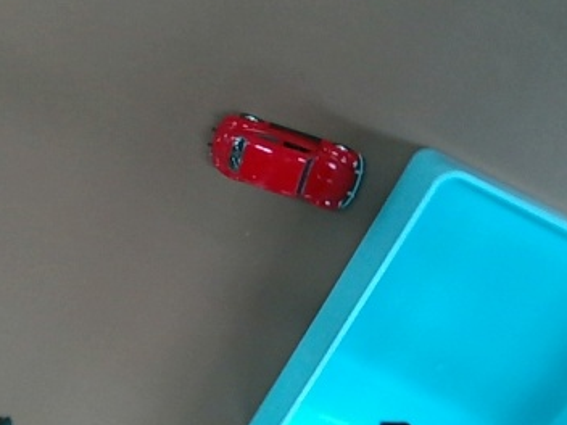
Q1. farther from camera: the box at x=529, y=350 or pixel x=353, y=184?
(A) pixel x=353, y=184
(B) the box at x=529, y=350
A1. B

Q2. Work out how far pixel x=55, y=400 is from the camera's viewpoint.
(A) 19.2 inches
(B) 30.5 inches
A2. A

Q3. Kindly provide the distance between the box at x=529, y=350 and pixel x=540, y=163.
(A) 5.6 inches
(B) 3.9 inches
A3. A

Q4. I need to know: is pixel x=540, y=163 over 8 inches from the camera?
(A) Yes
(B) No
A4. A

Q5. Compute the depth of pixel x=174, y=111 in camera coordinates.
(A) 28.8 inches
(B) 90.5 inches
(C) 16.2 inches
(D) 51.0 inches
A5. C

